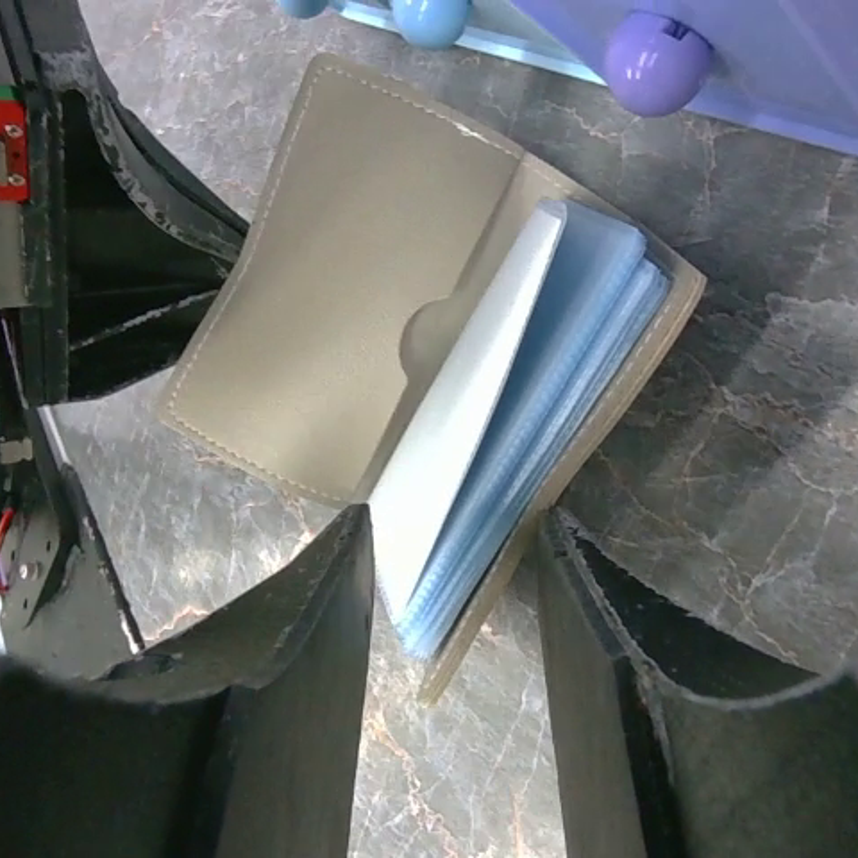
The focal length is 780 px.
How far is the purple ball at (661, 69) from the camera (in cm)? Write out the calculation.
Real span ≈ 1.8 cm
Edge pixels: (608, 43), (698, 88)
Apparent span = √((698 − 608)² + (88 − 43)²) = 101 px
Depth = focal length × real span / apparent span = 780 × 1.8 / 101 = 13.9 cm
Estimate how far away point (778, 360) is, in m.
0.156
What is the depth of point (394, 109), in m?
0.182
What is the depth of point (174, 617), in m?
0.316
